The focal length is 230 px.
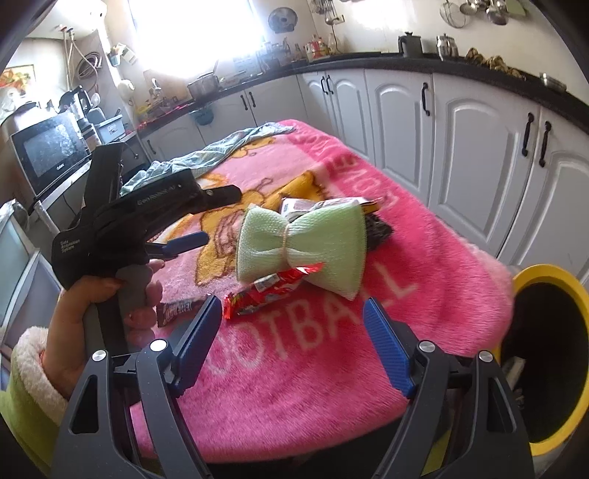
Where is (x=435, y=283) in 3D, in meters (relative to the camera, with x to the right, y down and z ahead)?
(0.130, 0.037, 0.174)

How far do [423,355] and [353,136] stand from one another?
1354mm

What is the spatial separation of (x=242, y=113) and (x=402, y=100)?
1.175m

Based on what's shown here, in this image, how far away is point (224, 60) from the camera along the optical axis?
1.493 m

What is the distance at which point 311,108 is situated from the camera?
59.24 inches

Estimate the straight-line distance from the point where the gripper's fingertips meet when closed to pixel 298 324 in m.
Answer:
0.073

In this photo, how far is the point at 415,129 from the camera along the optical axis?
0.717 metres

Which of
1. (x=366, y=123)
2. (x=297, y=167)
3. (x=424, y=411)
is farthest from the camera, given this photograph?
(x=366, y=123)

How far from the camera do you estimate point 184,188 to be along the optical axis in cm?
13.7

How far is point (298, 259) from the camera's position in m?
0.202

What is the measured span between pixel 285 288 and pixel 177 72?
218.7 centimetres

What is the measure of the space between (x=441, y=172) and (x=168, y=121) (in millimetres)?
1692

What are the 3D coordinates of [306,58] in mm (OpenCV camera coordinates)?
(129, -1687, 1572)

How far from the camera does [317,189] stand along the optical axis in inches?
13.14

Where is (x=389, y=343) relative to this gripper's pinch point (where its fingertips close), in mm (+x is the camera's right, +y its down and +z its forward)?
(40, 7, -46)

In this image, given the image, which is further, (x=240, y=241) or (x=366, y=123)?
(x=366, y=123)

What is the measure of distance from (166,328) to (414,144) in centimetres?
98.8

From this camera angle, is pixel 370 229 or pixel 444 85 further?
pixel 444 85

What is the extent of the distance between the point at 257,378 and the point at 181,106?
1.836 m

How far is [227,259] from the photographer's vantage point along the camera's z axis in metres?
0.275

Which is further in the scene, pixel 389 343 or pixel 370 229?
pixel 370 229

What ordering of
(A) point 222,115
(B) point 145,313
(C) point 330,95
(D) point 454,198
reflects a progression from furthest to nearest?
(A) point 222,115 > (C) point 330,95 > (D) point 454,198 > (B) point 145,313

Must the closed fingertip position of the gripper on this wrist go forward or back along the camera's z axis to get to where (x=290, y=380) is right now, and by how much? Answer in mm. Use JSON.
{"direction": "forward", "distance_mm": 27}

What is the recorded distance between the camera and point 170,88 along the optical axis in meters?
1.434

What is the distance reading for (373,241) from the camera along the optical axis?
22.9 centimetres

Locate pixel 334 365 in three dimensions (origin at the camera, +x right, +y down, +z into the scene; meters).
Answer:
(0.033, 0.097, 0.157)

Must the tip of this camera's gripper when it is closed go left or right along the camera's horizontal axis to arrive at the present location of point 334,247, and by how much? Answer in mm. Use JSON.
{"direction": "right", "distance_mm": 36}
